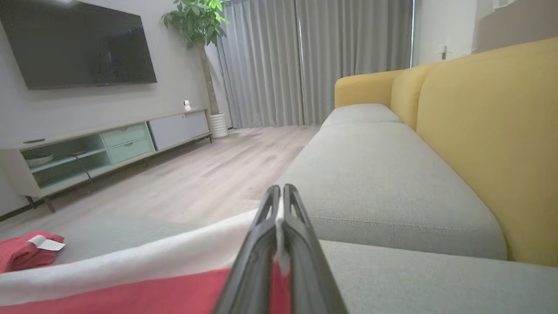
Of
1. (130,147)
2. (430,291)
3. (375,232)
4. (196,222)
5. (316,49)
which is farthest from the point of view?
(316,49)

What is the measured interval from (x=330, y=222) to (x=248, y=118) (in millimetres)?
3733

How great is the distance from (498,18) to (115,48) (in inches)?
116.47

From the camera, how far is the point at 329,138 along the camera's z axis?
1.071 m

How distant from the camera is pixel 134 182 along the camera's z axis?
1905 millimetres

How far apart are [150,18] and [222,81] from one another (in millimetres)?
1493

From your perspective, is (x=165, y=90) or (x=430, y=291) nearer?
(x=430, y=291)

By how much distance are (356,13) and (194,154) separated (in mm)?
2921

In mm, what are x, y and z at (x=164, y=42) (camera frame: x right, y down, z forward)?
(-1455, -1667, 2651)

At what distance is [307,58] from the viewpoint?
330.6 centimetres

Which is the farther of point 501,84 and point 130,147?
point 130,147

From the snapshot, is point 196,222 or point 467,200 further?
point 196,222

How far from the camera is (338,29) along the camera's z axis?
3.049 meters

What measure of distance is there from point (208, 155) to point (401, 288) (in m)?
2.472

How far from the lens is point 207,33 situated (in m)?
2.853

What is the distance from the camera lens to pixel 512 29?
33.65 inches

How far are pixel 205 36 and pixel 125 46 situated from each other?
1116mm

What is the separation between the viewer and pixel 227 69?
12.291 ft

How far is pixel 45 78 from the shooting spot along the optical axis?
158.7 centimetres

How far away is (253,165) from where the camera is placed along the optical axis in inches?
77.84

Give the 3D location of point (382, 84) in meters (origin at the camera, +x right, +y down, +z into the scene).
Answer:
(1.132, -0.984, 2.328)

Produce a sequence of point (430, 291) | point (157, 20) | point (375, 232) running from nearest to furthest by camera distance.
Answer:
point (430, 291), point (375, 232), point (157, 20)

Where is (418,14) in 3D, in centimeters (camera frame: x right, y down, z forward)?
(164.6, -189.9, 244.5)
